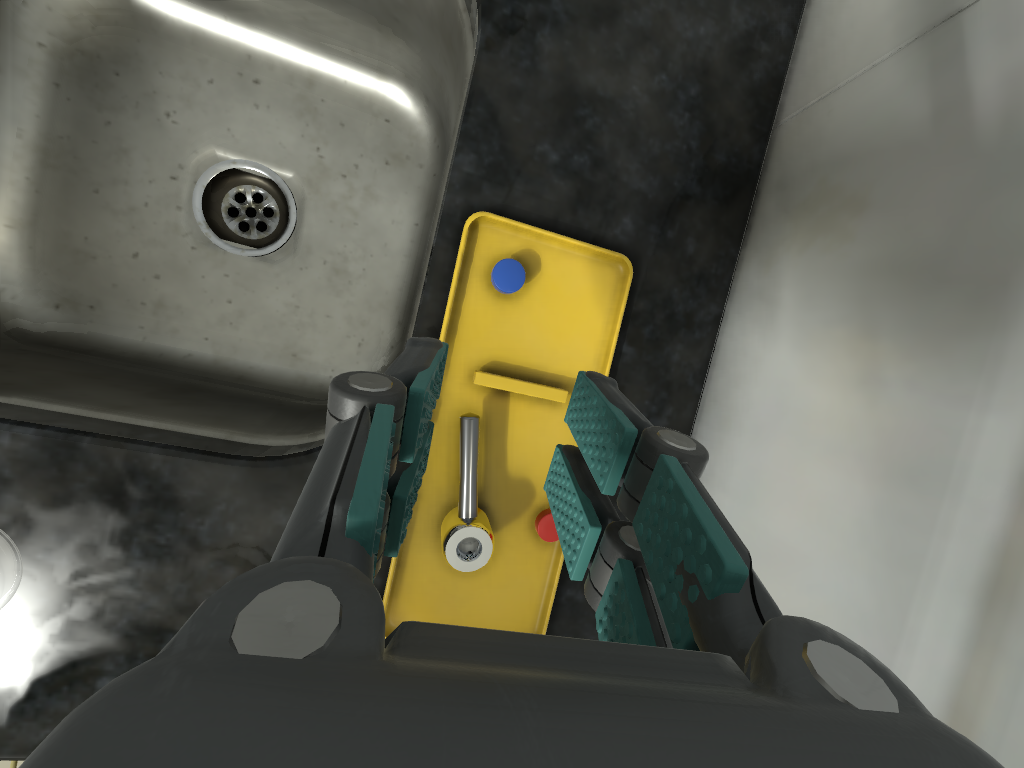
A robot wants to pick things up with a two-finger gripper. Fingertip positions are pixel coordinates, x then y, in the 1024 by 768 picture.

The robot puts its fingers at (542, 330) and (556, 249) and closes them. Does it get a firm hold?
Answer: No

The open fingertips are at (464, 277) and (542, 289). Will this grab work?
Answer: Yes

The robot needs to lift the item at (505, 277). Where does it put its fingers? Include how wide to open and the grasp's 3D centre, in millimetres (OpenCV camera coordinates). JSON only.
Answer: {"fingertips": [[483, 252], [526, 305]], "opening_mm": 41, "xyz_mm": [-4, -64, 241]}

